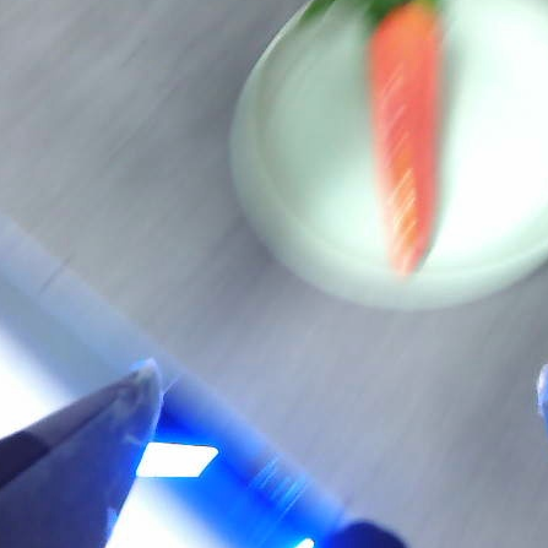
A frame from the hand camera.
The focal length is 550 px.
<question>Should the end effector go left or right so it's aligned with the green plate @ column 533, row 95?
A. left
B. right</question>
<answer>B</answer>
<question>In the wrist-mounted camera's frame, is an up or a down shift needed to point at the green plate?
A. down
B. up</question>
<answer>B</answer>
<question>In the direction the gripper is pointing, how far off is the green plate?
A. 21.1 centimetres
B. 12.4 centimetres</question>
<answer>A</answer>
